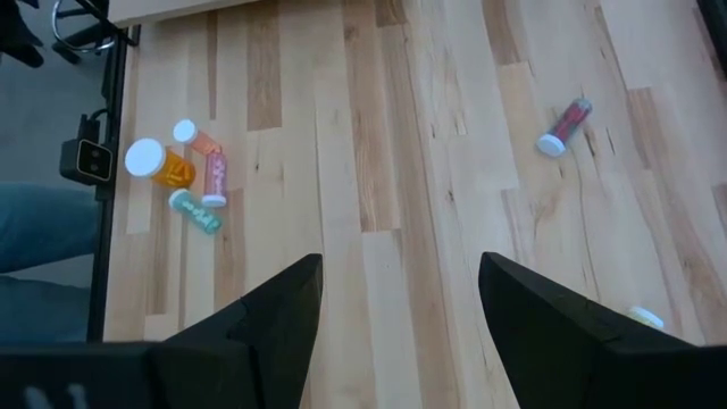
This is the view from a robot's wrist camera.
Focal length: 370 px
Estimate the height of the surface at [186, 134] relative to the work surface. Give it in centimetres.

About 6.2 cm.

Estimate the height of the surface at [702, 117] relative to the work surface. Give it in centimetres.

About 0.0 cm.

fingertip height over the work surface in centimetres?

About 28.5 cm.

